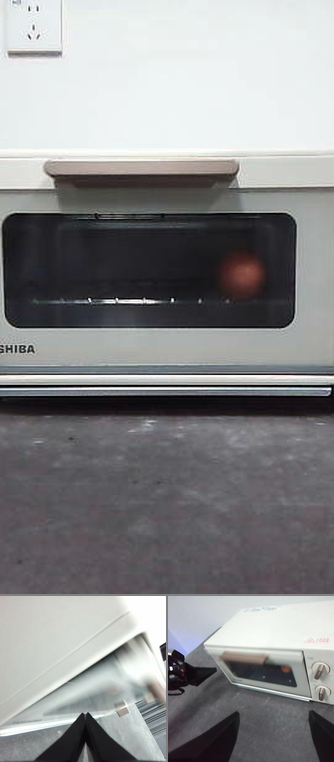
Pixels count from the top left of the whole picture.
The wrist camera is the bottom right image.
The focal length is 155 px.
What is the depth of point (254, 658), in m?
0.346
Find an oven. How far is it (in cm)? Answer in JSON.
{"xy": [281, 648], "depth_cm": 32.5}
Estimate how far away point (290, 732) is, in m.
0.407
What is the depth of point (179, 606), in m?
0.994
